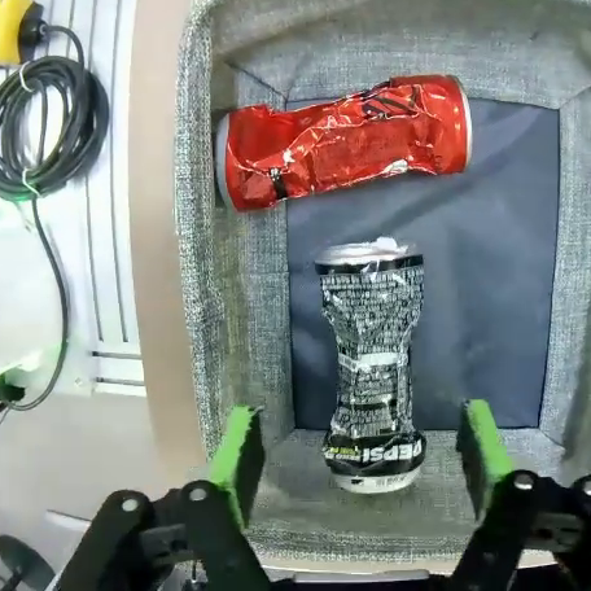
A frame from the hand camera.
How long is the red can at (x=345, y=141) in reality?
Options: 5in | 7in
5in

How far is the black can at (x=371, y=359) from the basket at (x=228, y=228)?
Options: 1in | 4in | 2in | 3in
4in

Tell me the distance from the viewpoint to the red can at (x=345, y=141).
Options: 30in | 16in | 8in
8in

